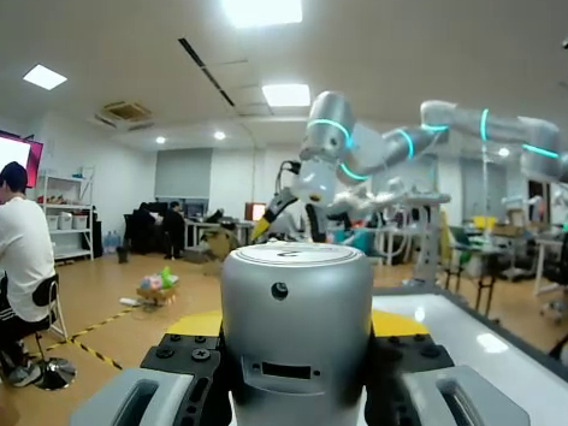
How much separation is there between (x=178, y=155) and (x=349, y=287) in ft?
19.93

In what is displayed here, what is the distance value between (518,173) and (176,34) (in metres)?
6.08

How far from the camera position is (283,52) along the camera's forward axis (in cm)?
224.6

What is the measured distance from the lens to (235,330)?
0.08m

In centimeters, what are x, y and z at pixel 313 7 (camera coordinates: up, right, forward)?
(164.8, 20.4, 155.3)

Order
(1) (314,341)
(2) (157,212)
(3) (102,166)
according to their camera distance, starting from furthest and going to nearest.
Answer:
(2) (157,212) → (3) (102,166) → (1) (314,341)

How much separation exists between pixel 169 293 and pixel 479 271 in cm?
436.0

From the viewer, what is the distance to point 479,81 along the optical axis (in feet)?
6.73

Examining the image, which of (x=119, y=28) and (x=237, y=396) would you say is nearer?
(x=237, y=396)

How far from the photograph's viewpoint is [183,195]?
5.45 meters

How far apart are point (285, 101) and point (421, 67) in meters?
1.95

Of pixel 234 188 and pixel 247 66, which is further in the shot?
pixel 234 188

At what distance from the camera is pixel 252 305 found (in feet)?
0.24

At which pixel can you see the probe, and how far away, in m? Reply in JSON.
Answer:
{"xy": [296, 326], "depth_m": 0.069}

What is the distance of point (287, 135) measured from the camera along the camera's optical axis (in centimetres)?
476.0

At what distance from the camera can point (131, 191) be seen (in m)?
5.07

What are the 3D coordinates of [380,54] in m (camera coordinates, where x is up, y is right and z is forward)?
(1.620, 0.967, 2.106)

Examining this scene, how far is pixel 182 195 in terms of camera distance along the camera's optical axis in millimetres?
5454
